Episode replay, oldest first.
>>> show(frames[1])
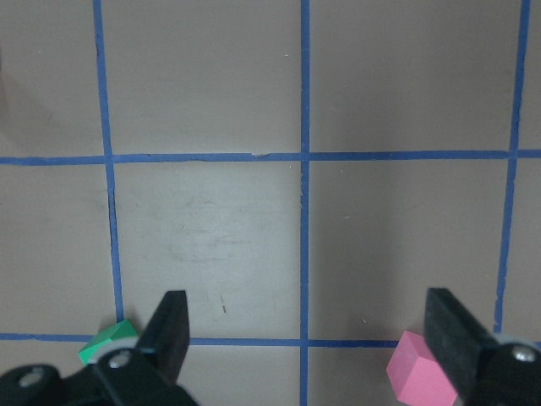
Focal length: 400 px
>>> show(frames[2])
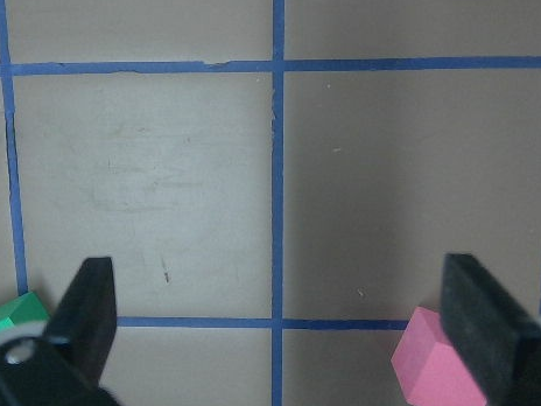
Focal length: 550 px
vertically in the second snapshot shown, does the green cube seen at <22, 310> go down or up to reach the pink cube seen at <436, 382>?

Down.

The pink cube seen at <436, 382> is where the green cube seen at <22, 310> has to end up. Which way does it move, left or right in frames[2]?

Right.

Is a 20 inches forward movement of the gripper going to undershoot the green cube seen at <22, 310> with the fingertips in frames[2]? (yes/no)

No.

